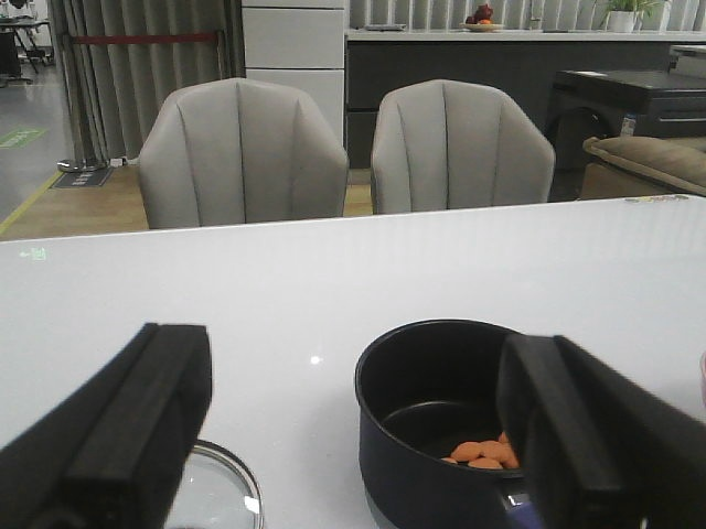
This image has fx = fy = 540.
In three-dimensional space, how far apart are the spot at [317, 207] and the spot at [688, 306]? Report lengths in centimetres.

~82.7 centimetres

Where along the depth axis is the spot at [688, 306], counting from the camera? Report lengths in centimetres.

Its depth is about 67.3 centimetres.

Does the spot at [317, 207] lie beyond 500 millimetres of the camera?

yes

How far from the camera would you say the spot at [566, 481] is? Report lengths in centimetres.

It's roughly 8.0 centimetres from the lens.

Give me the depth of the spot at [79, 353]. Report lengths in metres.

0.565 metres or so.

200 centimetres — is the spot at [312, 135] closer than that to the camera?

yes

